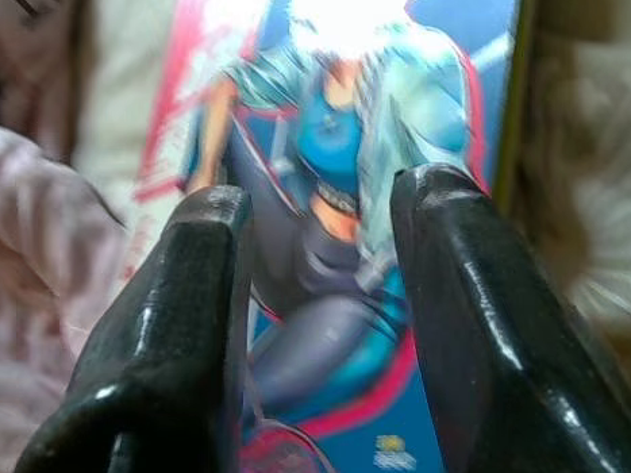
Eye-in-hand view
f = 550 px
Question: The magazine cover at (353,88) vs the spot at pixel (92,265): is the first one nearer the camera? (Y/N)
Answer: Y

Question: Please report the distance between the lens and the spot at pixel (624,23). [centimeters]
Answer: 11.7 centimeters

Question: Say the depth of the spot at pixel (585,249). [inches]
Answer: 4.7 inches

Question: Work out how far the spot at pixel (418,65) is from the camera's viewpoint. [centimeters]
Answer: 14.6 centimeters

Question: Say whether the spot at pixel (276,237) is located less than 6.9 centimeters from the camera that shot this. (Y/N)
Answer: N

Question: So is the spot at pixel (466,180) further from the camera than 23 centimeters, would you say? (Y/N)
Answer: N

